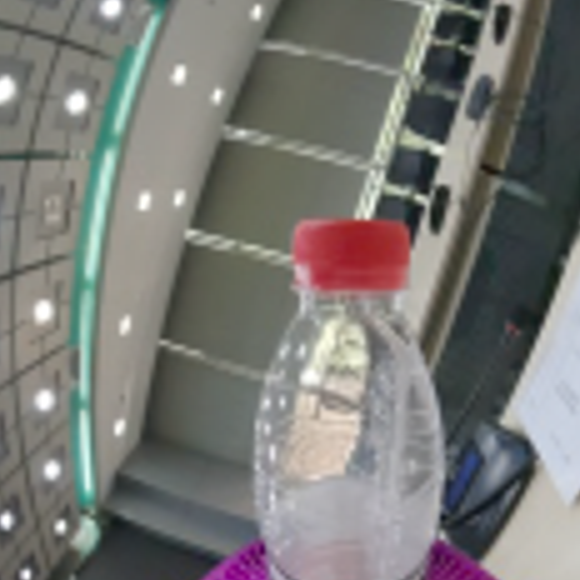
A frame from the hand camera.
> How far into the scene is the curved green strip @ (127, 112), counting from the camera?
299.8 centimeters
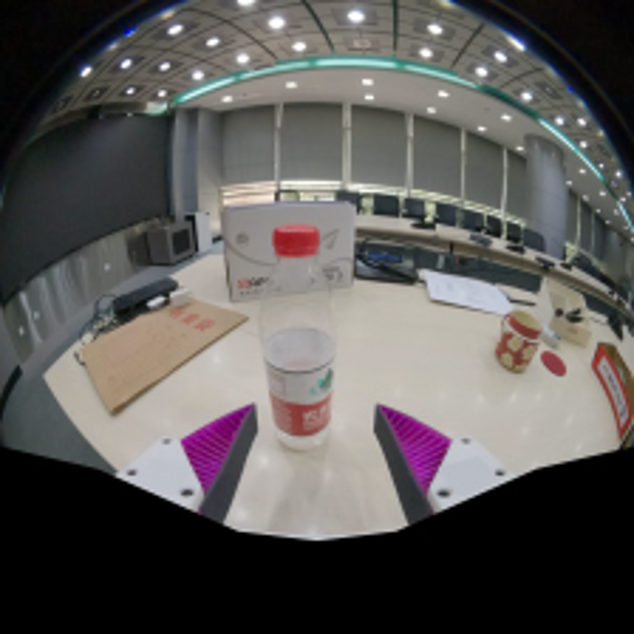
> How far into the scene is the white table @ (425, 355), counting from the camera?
40.1 centimeters
